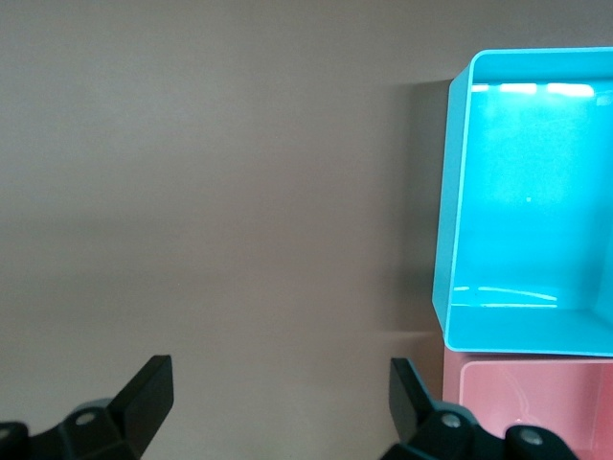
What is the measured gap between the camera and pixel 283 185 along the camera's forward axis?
487mm

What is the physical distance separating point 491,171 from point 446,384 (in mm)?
308

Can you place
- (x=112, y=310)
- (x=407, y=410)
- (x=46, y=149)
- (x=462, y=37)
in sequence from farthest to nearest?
(x=112, y=310) → (x=46, y=149) → (x=462, y=37) → (x=407, y=410)

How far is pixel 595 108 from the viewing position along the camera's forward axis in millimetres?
442

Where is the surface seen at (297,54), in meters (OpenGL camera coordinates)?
(-0.014, 0.214, -0.446)

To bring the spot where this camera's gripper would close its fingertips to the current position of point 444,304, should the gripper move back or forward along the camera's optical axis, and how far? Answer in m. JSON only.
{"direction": "forward", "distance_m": 0.270}

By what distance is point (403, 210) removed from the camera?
0.485m

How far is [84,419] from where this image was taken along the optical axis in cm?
10.4

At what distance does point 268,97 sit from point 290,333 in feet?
1.073

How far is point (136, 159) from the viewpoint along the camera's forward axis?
490 millimetres

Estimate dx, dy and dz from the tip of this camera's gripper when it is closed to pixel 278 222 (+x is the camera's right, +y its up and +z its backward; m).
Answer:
(-0.030, 0.071, -0.336)

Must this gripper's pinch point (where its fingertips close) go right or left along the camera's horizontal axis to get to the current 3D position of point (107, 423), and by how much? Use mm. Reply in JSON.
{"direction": "left", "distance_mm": 48}

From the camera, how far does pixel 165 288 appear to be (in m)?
0.534

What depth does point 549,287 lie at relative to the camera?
1.634 feet

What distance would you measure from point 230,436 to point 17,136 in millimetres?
537

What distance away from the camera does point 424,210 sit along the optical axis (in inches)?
19.04

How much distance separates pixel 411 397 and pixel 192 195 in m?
0.437

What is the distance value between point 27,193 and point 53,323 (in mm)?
200

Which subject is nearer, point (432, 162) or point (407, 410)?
point (407, 410)

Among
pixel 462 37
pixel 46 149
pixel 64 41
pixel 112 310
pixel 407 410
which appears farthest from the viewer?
pixel 112 310

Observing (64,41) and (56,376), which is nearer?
(64,41)

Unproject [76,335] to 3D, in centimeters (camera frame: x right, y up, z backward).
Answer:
(-35.7, -16.0, -56.4)

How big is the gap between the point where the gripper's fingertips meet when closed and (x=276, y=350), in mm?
403

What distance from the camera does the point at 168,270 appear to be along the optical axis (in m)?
0.527

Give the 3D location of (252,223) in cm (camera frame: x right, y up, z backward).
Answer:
(-7.6, 1.0, -50.2)

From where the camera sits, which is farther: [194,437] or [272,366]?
[194,437]

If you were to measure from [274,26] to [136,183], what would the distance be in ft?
0.884
